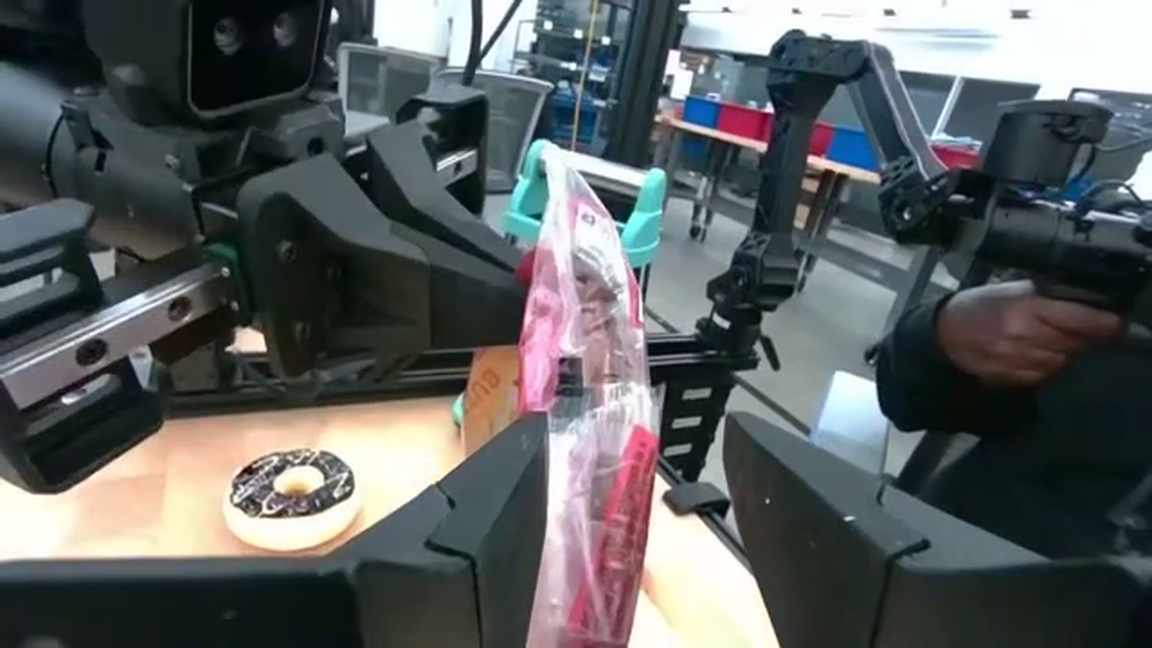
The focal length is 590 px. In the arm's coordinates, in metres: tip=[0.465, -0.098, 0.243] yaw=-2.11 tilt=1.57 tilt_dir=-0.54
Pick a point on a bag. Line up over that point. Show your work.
Bag: pixel (585, 414)
Where the gripper would land: (618, 502)
Offset right in the image ≈ -0.009 m
Offset up in the image ≈ 0.012 m
Image right, in the arm's axes = (cos(yaw), sin(yaw)) = (cos(-2.11), sin(-2.11)) = (-0.513, -0.858)
Image up, in the arm's axes = (-sin(yaw), cos(yaw)) = (0.858, -0.513)
Move = offset right × image right + offset up × image up = -0.009 × (-0.513, -0.858) + 0.012 × (0.858, -0.513) = (0.015, 0.002) m
New position = tip + move = (0.465, -0.098) + (0.015, 0.002) = (0.480, -0.096) m
Distance to move = √(0.015² + 0.002²) = 0.015 m
Lined up before the move (within 0.02 m)? 0.015 < 0.02, so yes
